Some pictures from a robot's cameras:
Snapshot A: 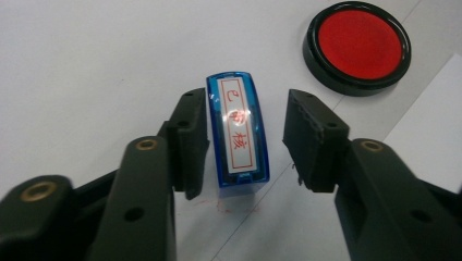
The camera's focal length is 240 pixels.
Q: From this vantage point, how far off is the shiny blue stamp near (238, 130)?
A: About 8.8 cm.
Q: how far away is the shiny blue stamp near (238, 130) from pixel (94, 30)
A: About 14.8 cm.
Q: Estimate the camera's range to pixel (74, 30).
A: About 16.8 cm.
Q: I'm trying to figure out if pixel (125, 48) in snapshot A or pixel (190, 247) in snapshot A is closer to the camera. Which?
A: Pixel (190, 247) in snapshot A.
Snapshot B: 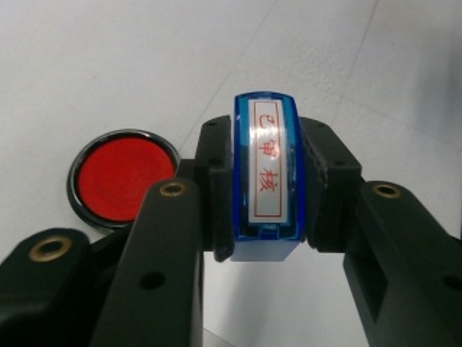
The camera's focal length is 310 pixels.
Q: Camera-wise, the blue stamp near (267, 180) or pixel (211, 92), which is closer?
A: The blue stamp near (267, 180).
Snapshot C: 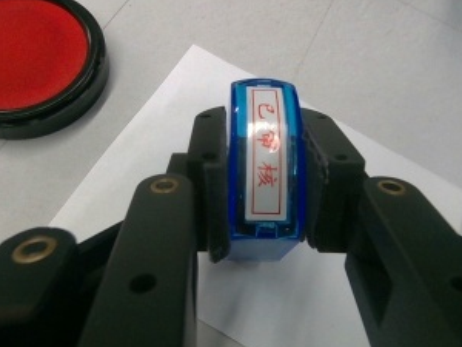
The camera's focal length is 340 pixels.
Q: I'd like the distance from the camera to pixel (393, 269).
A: About 6.1 cm.
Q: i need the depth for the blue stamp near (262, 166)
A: About 8.3 cm.
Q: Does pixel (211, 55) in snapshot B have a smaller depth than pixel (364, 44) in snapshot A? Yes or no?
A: No.
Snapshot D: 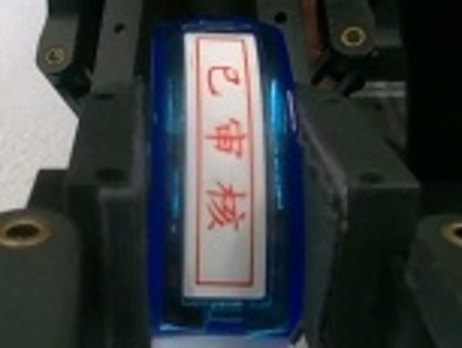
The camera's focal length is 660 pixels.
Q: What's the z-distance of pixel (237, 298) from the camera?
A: About 9.0 cm.
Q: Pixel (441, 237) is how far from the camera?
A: About 8.1 cm.
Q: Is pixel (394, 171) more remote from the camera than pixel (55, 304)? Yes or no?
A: Yes.
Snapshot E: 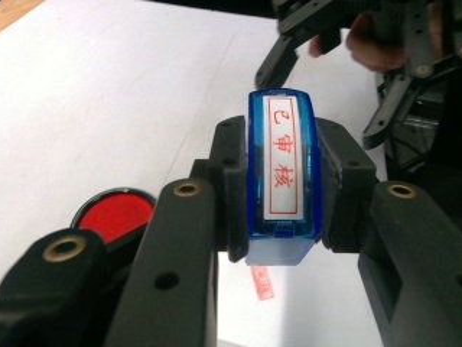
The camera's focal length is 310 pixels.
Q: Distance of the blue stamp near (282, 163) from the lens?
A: About 8.9 cm.
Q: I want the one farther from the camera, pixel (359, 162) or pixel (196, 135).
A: Pixel (196, 135).
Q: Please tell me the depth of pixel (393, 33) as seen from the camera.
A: About 20.5 cm.
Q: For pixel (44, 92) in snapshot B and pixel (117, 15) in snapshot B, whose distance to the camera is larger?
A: Pixel (117, 15) in snapshot B.
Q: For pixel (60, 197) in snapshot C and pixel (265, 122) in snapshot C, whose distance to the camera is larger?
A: Pixel (60, 197) in snapshot C.
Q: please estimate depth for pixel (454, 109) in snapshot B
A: About 26.2 cm.
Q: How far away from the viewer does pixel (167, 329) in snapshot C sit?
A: About 4.6 cm.
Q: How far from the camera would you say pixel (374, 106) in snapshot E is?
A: About 35.0 cm.
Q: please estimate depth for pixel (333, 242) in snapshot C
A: About 8.9 cm.
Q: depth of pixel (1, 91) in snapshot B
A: About 22.5 cm.
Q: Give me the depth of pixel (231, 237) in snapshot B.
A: About 8.9 cm.
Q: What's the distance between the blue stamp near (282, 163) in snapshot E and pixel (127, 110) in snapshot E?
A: About 28.8 cm.
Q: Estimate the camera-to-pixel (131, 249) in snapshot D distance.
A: About 8.3 cm.
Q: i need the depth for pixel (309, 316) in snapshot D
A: About 9.2 cm.
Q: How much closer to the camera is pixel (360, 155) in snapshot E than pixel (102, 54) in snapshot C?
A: 5.5 cm.
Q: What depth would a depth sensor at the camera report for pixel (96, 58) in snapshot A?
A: About 16.2 cm.
